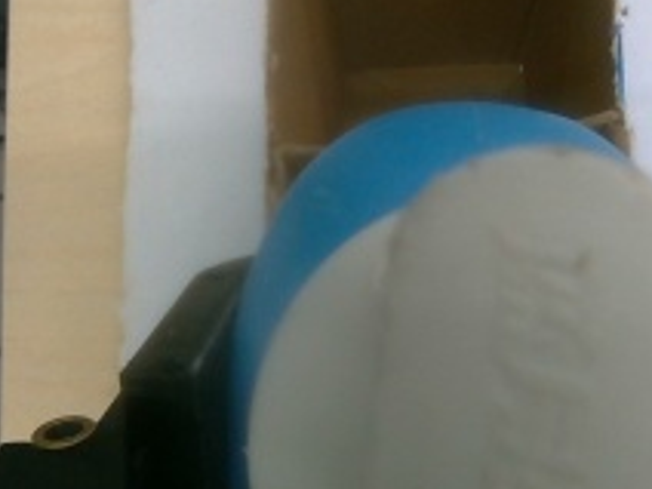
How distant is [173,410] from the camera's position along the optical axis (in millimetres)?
77

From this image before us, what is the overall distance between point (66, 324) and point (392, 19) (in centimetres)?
24.6

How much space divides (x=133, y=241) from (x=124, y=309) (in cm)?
3.8

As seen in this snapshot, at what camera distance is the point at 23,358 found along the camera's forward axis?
0.394 metres

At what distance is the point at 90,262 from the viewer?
1.294 feet

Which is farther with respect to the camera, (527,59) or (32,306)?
(32,306)

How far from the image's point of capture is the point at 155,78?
1.296ft

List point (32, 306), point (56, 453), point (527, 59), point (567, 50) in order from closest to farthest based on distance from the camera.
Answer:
point (56, 453)
point (567, 50)
point (527, 59)
point (32, 306)

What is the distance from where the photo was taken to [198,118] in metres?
0.385

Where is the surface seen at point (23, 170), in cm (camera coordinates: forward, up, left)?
(41.4, 4.3, 17.8)

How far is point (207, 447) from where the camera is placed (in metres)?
0.079

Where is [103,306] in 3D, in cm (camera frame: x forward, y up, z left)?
(38.9, -3.6, 12.5)

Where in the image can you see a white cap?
(499, 422)

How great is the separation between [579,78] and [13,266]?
331 millimetres

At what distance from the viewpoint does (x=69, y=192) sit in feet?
1.328

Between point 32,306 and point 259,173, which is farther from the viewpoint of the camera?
point 32,306

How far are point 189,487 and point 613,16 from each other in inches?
6.65

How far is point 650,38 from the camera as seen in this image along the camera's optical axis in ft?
1.134
